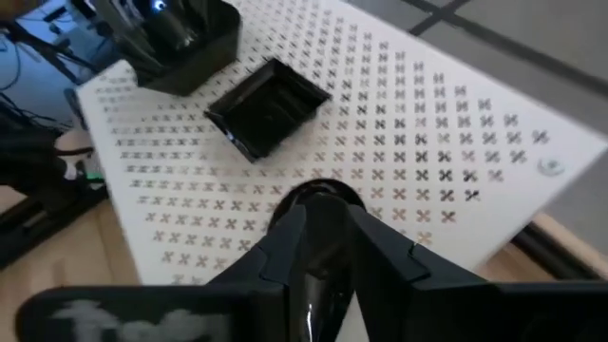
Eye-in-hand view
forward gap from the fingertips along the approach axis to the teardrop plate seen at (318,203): 4cm.
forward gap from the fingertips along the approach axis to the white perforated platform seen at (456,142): 6cm.
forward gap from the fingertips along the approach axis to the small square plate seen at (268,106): 10cm.
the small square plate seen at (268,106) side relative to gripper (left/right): Left.
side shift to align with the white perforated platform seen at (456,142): 7cm right.
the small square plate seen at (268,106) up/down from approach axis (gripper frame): 2cm up.
